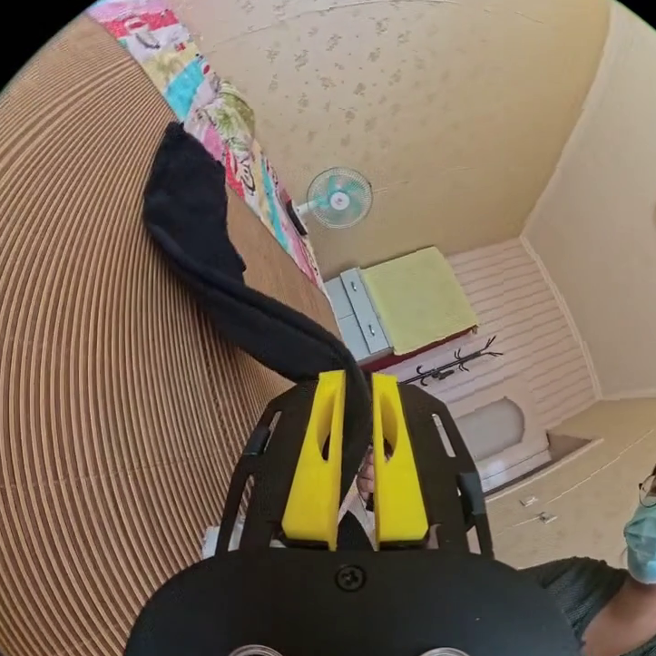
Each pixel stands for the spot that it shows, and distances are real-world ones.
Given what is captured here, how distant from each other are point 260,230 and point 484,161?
1.872 metres

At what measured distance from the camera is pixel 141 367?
0.205m

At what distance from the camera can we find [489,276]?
256.2 centimetres

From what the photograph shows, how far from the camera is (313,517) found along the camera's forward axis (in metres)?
0.056

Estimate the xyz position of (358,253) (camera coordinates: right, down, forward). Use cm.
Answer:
(26.8, -68.8, 233.1)

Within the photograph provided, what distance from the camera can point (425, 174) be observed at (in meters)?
1.651

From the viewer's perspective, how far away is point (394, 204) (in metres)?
1.883

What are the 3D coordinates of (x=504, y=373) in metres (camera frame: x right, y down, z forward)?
(1.817, 0.403, 2.212)

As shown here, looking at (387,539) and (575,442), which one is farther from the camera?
(575,442)

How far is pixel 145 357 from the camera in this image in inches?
8.46

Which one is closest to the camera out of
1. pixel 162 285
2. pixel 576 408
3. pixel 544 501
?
pixel 162 285

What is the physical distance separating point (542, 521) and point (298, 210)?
2.197 meters

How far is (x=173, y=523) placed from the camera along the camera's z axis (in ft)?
0.483

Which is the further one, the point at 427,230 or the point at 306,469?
the point at 427,230

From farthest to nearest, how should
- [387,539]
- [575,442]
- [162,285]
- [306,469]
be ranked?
1. [575,442]
2. [162,285]
3. [306,469]
4. [387,539]

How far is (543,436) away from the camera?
6.190 feet

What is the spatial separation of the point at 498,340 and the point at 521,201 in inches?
59.10

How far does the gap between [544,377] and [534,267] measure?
1.355 meters

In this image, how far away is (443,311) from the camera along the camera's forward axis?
2.234 meters

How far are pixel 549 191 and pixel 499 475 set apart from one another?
2.965 meters

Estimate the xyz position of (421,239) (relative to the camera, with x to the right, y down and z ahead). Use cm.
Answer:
(87.4, -88.4, 235.2)

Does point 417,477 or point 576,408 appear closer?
point 417,477

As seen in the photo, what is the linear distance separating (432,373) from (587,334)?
194.2 cm
